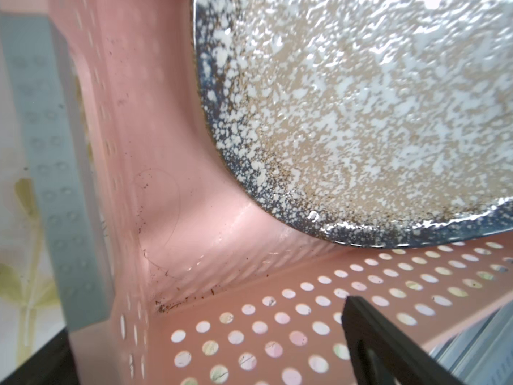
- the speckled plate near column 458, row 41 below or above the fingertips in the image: above
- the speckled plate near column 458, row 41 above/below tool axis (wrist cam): up: 8.8 centimeters
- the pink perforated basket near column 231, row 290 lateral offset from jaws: right: 0.2 centimeters
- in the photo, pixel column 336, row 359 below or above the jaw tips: below
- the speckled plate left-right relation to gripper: right
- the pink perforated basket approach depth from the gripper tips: 5.4 centimeters
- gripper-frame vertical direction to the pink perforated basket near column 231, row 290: down
